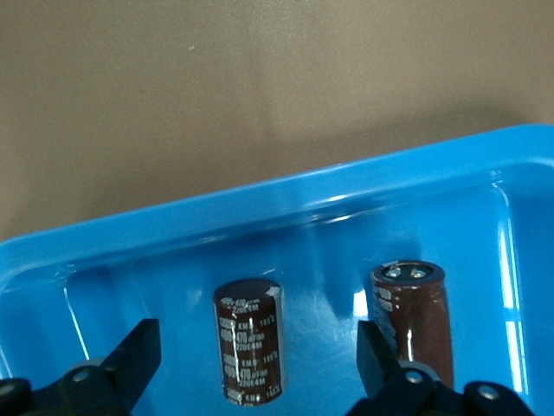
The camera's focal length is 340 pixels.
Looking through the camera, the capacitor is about 14 centimetres away.
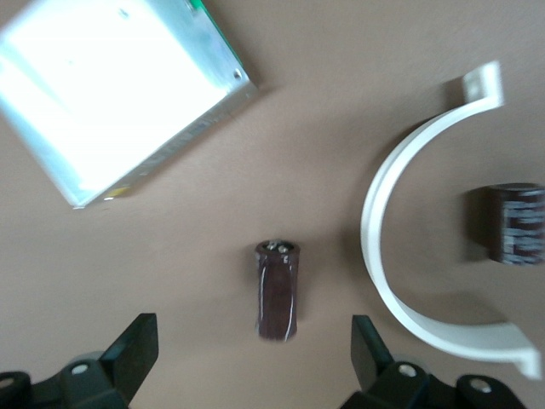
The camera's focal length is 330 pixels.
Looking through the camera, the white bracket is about 20 centimetres away.
